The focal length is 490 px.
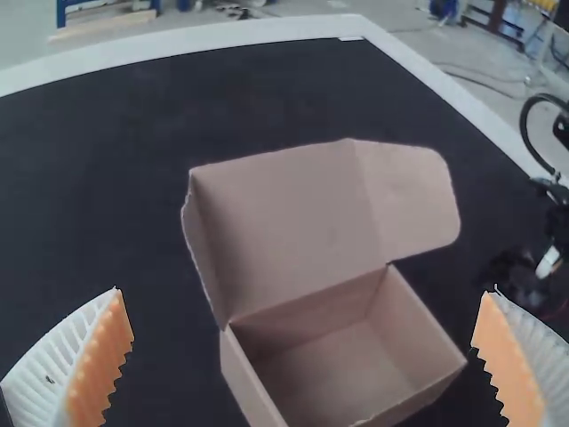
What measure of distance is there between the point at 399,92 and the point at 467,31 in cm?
353.6

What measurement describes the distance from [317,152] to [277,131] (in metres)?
0.33

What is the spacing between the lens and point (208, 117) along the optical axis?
75.5 centimetres

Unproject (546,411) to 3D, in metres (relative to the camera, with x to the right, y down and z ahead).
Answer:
(0.051, 0.040, 0.085)

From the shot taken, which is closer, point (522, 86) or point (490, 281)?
point (490, 281)

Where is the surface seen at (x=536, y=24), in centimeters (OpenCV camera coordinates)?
(196.3, -168.8, 342.1)

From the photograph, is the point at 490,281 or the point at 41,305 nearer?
the point at 41,305

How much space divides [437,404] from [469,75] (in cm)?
305.9

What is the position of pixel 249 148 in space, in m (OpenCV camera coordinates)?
(-0.084, -0.109, 0.712)

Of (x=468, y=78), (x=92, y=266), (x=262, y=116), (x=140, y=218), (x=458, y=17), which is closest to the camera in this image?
(x=92, y=266)

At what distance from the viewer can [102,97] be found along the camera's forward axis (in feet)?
2.48

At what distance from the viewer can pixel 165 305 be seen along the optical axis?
0.49 metres

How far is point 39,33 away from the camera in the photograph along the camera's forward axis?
2693mm

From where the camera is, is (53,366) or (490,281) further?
(490,281)

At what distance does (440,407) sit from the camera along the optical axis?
454mm

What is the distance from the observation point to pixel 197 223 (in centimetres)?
35.4

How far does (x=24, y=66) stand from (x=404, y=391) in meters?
0.94

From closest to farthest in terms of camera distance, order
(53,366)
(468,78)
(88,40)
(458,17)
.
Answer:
(53,366)
(88,40)
(468,78)
(458,17)

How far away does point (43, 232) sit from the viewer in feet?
1.72

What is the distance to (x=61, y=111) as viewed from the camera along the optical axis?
2.337 ft

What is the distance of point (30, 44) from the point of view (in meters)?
2.57

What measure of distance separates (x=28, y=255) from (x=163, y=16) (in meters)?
3.01

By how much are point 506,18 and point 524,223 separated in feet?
12.45
